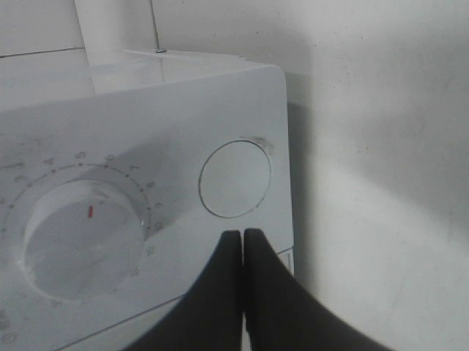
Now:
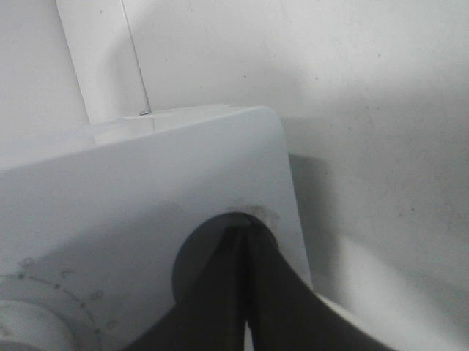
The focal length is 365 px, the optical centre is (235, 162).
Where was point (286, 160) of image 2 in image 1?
[285, 108]
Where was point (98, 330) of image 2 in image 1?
[150, 207]
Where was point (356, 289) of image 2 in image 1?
[322, 204]
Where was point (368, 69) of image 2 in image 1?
[353, 46]
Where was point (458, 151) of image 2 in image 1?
[399, 111]
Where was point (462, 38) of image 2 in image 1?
[413, 36]
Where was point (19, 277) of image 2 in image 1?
[104, 166]
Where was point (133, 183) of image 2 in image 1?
[179, 112]
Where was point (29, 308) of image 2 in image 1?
[111, 186]
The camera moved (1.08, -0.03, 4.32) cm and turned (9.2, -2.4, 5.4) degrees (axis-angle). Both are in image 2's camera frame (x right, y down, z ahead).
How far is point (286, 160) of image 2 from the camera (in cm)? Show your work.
Match in image 1: (285, 108)
Lens distortion: small
Without the rotation = (285, 108) rotated by (-9.2, 2.4, -5.4) degrees = (297, 162)
Shift in x = 297 − 286 = 11 px
Pixels from centre = 297 − 235 = 62 px
Depth = (focal length × move right − pixels from centre × move ahead) / shift = (365 × 1.08 − 62 × 4.32) / 11 = (394.2 − 267.84) / 11 = 126.36 / 11 = 11.5 cm
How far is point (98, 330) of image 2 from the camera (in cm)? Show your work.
Match in image 1: (150, 207)
Lens distortion: small
Without the rotation = (150, 207) rotated by (-9.2, 2.4, -5.4) degrees = (171, 275)
Shift in x = 171 − 98 = 73 px
Pixels from centre = 171 − 235 = -64 px
Depth = (focal length × move right − pixels from centre × move ahead) / shift = (365 × 1.08 − (-64) × 4.32) / 73 = (394.2 − (-276.48)) / 73 = 670.68 / 73 = 9.2 cm
